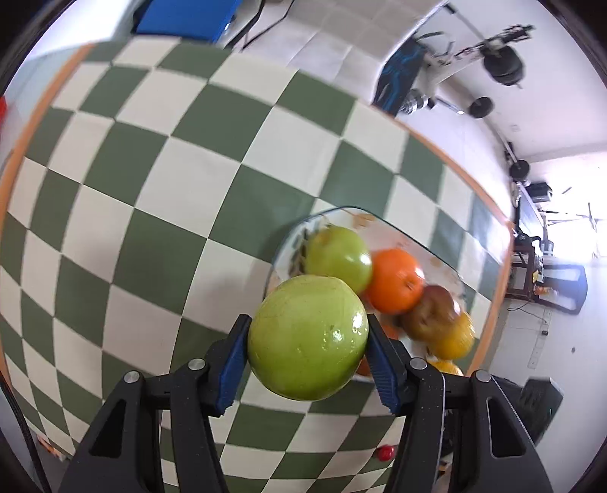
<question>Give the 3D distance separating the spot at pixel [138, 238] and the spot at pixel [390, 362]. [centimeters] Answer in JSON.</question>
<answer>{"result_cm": 22.5}</answer>
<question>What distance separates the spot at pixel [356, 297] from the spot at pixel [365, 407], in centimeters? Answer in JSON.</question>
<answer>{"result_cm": 25.9}</answer>
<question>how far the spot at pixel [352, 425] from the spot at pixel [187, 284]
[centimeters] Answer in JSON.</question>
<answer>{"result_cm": 28.8}</answer>
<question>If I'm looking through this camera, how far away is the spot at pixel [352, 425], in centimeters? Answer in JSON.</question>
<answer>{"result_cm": 26.5}</answer>
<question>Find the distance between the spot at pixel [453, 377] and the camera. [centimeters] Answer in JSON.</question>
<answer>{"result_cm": 6.7}</answer>
